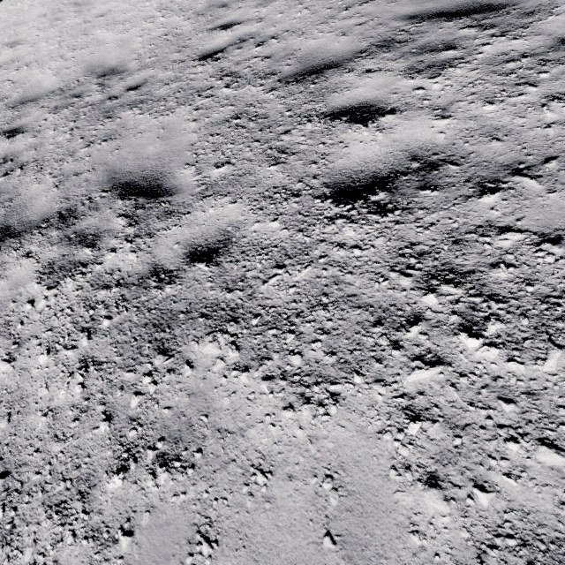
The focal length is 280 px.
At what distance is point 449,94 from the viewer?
8.43 feet

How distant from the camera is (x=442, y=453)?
4.18 feet

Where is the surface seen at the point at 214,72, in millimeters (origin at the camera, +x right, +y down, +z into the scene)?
(-997, -3096, 4172)

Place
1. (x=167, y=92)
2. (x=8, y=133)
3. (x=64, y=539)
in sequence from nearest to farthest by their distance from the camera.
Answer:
(x=64, y=539)
(x=167, y=92)
(x=8, y=133)

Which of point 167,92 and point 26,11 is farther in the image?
point 26,11

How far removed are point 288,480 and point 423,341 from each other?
100 cm

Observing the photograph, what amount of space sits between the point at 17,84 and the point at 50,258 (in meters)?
5.83

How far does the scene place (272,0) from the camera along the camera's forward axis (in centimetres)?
513

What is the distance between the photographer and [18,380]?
7.06ft

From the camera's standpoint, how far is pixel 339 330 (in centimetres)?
171

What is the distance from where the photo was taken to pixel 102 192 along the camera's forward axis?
125 inches

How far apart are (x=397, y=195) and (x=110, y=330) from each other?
243 cm

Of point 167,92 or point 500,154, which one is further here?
point 167,92

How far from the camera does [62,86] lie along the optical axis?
5.45m

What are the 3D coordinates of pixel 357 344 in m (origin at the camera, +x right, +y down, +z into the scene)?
(0.43, 0.36, 1.64)

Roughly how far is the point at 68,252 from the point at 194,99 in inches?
103

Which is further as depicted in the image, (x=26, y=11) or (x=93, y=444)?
(x=26, y=11)

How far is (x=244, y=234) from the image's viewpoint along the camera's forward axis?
234cm

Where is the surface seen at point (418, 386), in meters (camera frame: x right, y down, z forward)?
(0.69, 0.53, 1.44)

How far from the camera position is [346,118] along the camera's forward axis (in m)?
2.79

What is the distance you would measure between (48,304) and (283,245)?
215 centimetres

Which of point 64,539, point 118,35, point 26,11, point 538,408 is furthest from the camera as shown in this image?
point 26,11

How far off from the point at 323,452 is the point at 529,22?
14.1ft
